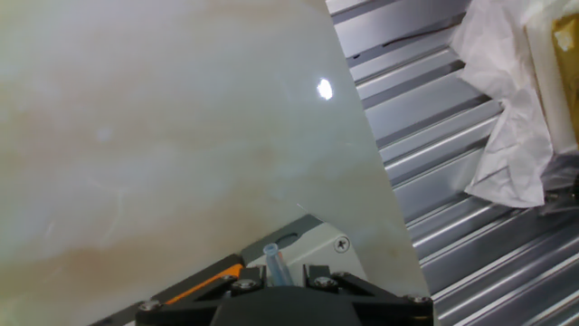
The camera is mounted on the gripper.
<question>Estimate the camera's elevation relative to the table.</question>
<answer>It's 13.4in up.</answer>
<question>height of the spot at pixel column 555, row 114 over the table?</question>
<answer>It's 0.8in up.</answer>
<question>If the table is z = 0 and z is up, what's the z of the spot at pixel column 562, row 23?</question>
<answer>Its height is 1.7in.</answer>
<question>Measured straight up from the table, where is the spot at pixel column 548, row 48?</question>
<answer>It's 1.2in up.</answer>
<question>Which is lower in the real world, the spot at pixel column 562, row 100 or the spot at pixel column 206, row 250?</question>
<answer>It's the spot at pixel column 206, row 250.</answer>
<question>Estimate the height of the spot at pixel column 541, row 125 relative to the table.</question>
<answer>It's 0.6in up.</answer>
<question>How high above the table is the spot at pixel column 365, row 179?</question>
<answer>Its height is 0.0in.</answer>
